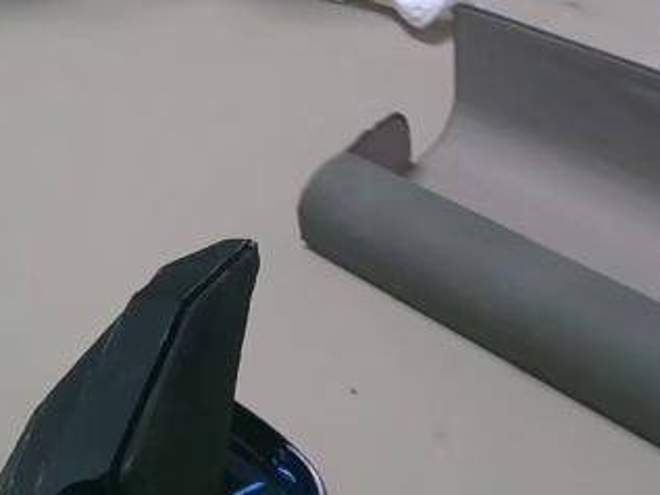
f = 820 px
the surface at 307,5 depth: 385 mm
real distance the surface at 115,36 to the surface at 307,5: 89 mm
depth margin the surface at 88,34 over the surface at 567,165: 85 mm
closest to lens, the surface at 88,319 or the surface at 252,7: the surface at 88,319
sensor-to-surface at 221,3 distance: 386 mm
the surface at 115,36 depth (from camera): 360 mm
